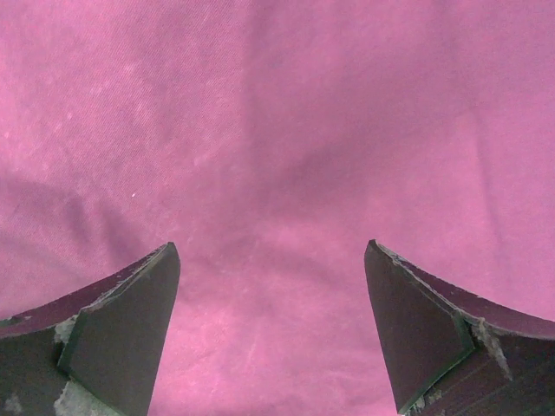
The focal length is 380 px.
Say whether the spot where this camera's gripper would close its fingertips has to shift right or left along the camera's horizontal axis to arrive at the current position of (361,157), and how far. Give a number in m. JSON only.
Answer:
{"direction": "right", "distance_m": 0.048}

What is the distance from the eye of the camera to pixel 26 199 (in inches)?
6.75

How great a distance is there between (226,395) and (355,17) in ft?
0.82

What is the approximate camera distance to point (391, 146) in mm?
204

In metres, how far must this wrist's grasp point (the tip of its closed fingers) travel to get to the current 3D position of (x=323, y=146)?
0.07

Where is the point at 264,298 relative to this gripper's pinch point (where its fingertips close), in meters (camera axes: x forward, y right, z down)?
(0.082, -0.006, 0.039)

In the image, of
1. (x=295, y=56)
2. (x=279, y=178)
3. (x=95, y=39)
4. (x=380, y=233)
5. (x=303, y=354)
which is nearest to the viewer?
(x=95, y=39)

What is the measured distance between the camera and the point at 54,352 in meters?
0.07

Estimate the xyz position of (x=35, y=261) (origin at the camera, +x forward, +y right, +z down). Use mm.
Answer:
(186, -122, 27)

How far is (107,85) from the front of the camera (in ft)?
0.52

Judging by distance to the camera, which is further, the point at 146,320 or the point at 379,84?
the point at 379,84

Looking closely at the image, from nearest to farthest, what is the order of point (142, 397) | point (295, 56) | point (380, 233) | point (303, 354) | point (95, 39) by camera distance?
1. point (142, 397)
2. point (95, 39)
3. point (295, 56)
4. point (380, 233)
5. point (303, 354)

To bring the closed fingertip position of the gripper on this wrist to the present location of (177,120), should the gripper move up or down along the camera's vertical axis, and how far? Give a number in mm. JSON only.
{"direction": "up", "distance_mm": 57}

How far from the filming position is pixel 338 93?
18.4 centimetres

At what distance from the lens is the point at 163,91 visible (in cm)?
16.4

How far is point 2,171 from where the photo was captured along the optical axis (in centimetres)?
16.3

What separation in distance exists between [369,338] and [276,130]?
174mm

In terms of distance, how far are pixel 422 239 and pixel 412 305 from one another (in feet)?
0.50

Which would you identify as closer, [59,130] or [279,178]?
[59,130]

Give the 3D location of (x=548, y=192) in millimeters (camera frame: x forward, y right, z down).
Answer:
(248, 180, -10)

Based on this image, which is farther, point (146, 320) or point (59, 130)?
point (59, 130)

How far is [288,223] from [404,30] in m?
0.11

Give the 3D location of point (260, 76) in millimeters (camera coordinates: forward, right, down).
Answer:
(171, -8, -60)

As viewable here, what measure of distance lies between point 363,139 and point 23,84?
0.515 ft

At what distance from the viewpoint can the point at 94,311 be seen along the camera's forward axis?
0.08 metres

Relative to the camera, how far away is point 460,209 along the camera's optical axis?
0.24 meters

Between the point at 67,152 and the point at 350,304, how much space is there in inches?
7.47
